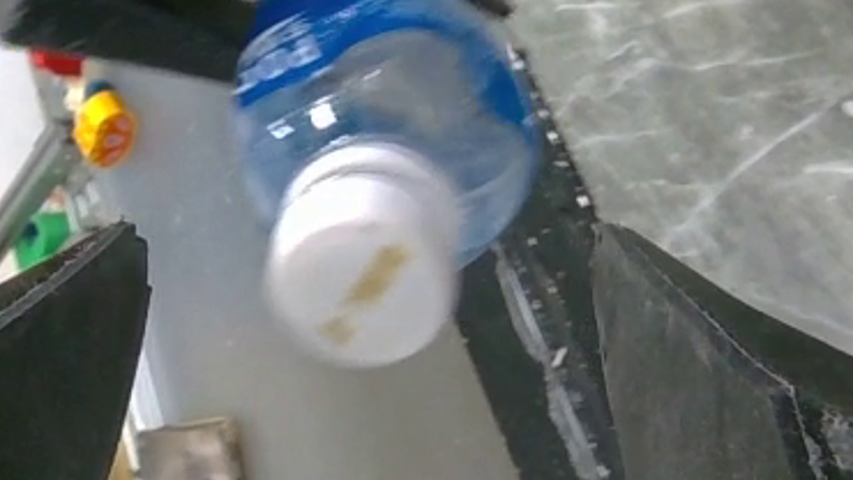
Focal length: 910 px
Give me the fingertip distance to the white cap seen at (x=363, y=259). I need it in mm. Answer in JSON.
Answer: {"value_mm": 11}
